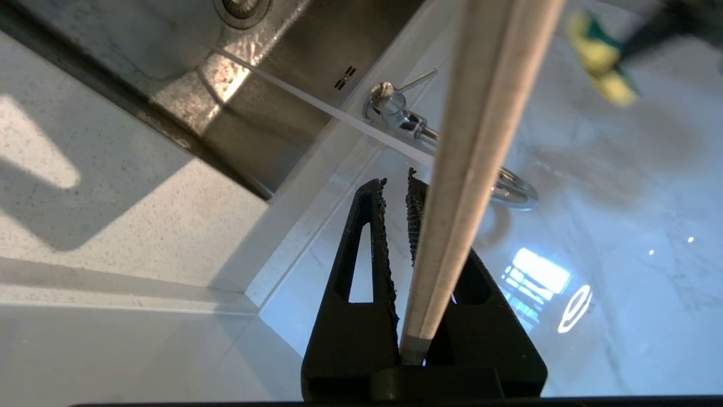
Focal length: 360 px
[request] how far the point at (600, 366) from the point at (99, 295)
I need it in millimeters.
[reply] The distance is about 629 millimeters.
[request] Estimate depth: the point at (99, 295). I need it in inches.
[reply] Estimated at 14 inches.
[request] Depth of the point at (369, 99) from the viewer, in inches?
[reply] 25 inches from the camera.
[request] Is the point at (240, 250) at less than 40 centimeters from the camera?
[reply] no
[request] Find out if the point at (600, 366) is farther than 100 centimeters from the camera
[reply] no
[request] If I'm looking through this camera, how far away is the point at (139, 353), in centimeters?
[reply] Estimated at 35 centimeters.
